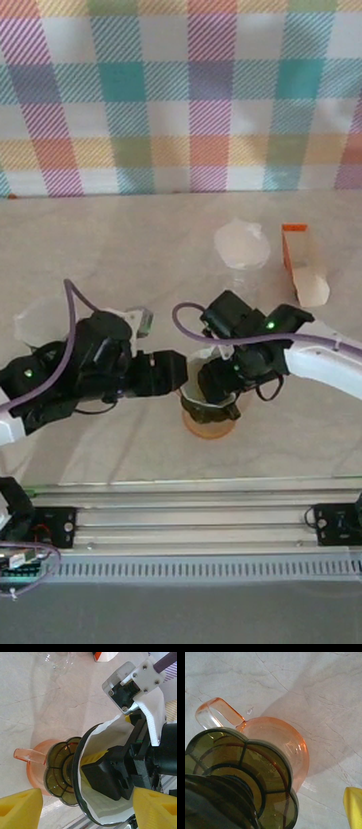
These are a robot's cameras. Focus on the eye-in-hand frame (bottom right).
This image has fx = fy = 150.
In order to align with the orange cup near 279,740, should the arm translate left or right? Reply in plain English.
To reach the orange cup near 279,740, the hand has to go left.

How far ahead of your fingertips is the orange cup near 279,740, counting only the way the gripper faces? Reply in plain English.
Looking down the gripper's axis, the fingertips are behind the orange cup near 279,740 by 9.5cm.

